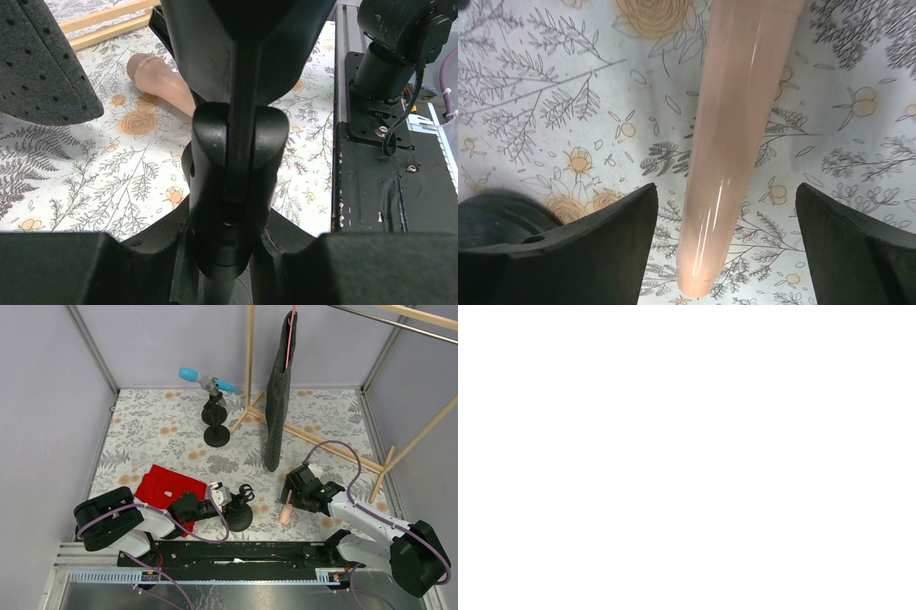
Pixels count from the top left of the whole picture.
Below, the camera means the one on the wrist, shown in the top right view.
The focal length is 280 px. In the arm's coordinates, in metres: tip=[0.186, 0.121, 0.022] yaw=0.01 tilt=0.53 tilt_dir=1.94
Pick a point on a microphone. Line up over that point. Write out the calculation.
Microphone: pixel (735, 127)
Spot straight below the gripper: (726, 189)
Offset right in the picture ≈ 0.005 m
Offset up in the picture ≈ 0.037 m
Picture right, in the arm's axes = (cos(yaw), sin(yaw)) = (cos(0.01), sin(0.01)) = (1.000, 0.010)
Picture up, in the arm's axes = (-sin(yaw), cos(yaw)) = (-0.010, 1.000)
Move = offset right · picture right + offset up · picture up = 0.005 · (1.000, 0.010) + 0.037 · (-0.010, 1.000) = (0.005, 0.037) m
Target = tip + move = (0.186, 0.121) + (0.005, 0.037) = (0.191, 0.158) m
Distance to move = √(0.005² + 0.037²) = 0.037 m
Lined up before the move (within 0.02 m)? 0.037 ≥ 0.02, so no
